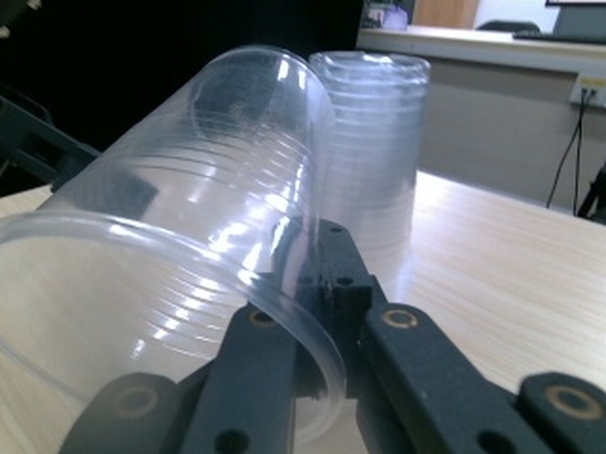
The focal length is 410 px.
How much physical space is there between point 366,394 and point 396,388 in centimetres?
1.8

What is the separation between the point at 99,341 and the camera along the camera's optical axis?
5.19 inches

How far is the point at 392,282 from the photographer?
20.1 cm

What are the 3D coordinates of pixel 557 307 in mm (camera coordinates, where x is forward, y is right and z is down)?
(332, 195, 62)

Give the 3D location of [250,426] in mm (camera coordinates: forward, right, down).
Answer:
(50, -6, 24)

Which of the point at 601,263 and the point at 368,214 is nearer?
the point at 368,214

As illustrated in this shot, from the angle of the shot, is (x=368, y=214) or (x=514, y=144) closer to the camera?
(x=368, y=214)

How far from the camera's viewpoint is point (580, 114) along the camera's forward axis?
129.0 cm

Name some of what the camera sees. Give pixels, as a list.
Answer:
- cup (154, 256)

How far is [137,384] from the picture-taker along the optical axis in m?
0.057

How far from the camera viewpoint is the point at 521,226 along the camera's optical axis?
0.448m

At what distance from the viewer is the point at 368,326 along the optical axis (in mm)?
74

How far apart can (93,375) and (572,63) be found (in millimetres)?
1518

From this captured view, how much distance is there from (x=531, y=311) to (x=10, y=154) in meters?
0.347

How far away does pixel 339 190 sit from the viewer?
0.582ft

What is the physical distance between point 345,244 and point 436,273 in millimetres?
280

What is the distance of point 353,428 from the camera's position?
226 mm

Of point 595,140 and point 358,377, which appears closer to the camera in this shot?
point 358,377
